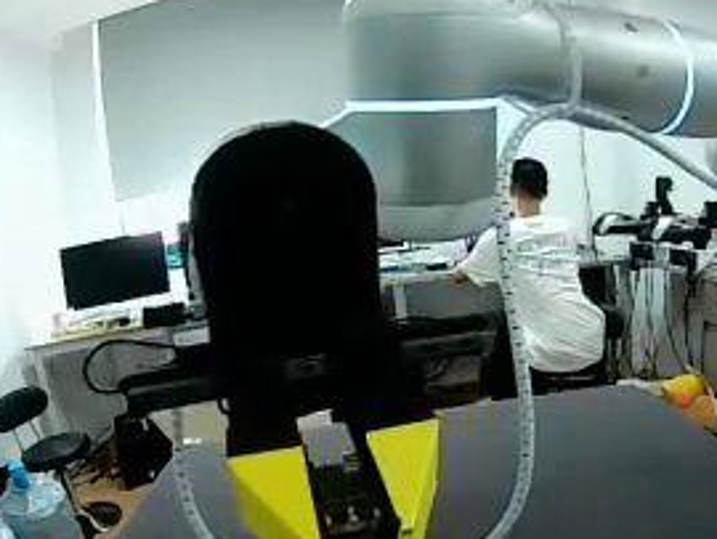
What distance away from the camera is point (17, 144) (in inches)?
104.86

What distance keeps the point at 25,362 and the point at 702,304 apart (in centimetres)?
311.8

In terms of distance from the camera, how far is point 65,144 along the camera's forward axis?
3095 millimetres

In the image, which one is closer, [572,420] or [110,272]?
[572,420]

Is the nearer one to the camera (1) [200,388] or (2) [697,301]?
(1) [200,388]

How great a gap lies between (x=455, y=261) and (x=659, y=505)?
93.80 inches

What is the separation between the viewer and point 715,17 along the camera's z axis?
2.62 metres

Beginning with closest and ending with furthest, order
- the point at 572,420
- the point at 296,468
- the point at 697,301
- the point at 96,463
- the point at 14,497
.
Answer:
the point at 296,468, the point at 572,420, the point at 14,497, the point at 697,301, the point at 96,463

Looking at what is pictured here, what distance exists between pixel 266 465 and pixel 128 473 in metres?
2.70

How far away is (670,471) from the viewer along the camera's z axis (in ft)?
1.61

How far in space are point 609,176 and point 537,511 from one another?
3.02 m

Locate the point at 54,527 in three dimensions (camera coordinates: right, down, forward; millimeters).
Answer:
(-980, 755, 1441)

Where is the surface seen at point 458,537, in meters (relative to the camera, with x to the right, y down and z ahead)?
(0.088, 0.229, 0.438)

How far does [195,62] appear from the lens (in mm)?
3028

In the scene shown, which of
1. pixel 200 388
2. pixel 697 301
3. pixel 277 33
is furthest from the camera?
pixel 277 33

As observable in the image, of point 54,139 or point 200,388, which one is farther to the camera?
point 54,139

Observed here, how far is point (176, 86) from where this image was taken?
304.4cm

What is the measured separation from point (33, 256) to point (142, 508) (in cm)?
265.5

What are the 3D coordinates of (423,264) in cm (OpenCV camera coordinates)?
(31.5, -3.0, 273.0)

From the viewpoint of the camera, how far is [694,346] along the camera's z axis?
199.2cm

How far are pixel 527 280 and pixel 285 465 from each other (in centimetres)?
204.4

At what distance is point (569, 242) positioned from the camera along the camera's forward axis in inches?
82.73

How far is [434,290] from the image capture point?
112.03 inches
